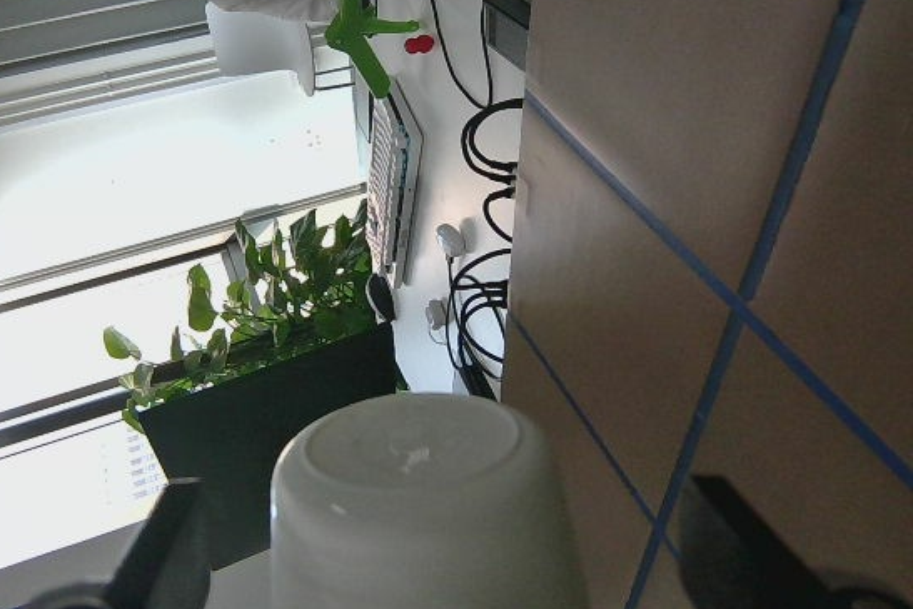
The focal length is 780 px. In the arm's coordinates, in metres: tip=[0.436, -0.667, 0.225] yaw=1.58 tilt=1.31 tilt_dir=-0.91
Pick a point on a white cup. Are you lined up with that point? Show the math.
White cup: pixel (418, 503)
Where the gripper would land if it went straight down: (439, 494)
Error right in the image ≈ 0.011 m, ignoring height (the point only appears left of the landing spot because of the viewpoint)
Error up in the image ≈ 0.022 m
Image right, in the arm's axes = (cos(yaw), sin(yaw)) = (cos(1.58), sin(1.58)) = (-0.009, 1.000)
Image up, in the arm's axes = (-sin(yaw), cos(yaw)) = (-1.000, -0.009)
Move = error right × image right + error up × image up = 0.011 × (-0.009, 1.000) + 0.022 × (-1.000, -0.009) = (-0.022, 0.011) m
New position = tip + move = (0.436, -0.667) + (-0.022, 0.011) = (0.414, -0.656) m
Length of the move = √((-0.022)² + 0.011²) = 0.025 m
Lined up (within 0.02 m)? 0.025 ≥ 0.02, so no
